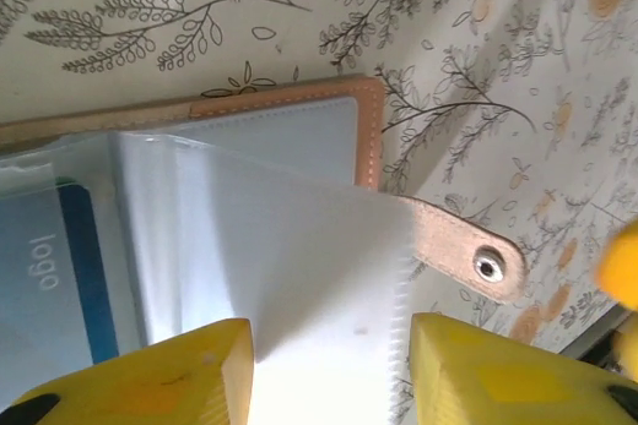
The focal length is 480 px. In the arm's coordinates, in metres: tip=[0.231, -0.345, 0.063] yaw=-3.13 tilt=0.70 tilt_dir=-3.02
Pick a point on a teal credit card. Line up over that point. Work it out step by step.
Teal credit card: at (17, 298)
Going straight down, the gripper lands at: (332, 339)
Error right in the picture ≈ -0.046 m
Error up in the picture ≈ 0.013 m
Picture right, in the arm's axes = (cos(yaw), sin(yaw)) = (cos(-3.13), sin(-3.13)) = (-1.000, -0.012)
Picture up, in the arm's axes = (-sin(yaw), cos(yaw)) = (0.012, -1.000)
Move = error right × picture right + error up × picture up = -0.046 × (-1.000, -0.012) + 0.013 × (0.012, -1.000) = (0.046, -0.012) m
New position = tip + move = (0.231, -0.345) + (0.046, -0.012) = (0.277, -0.357) m
Length of the move = √(0.046² + (-0.012)²) = 0.048 m
Lined up to begin with (within 0.02 m)? 0.048 ≥ 0.02, so no
